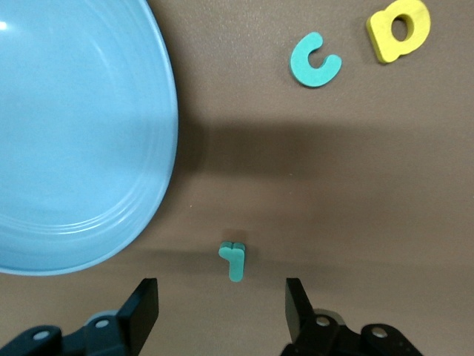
Exercise: find the lateral displacement from the fingertips to the blue plate @ (141, 223).
Answer:
0.042 metres left
How big a vertical shift, in the gripper's own frame, aims the gripper at the blue plate @ (141, 223)?
Answer:
0.040 metres up
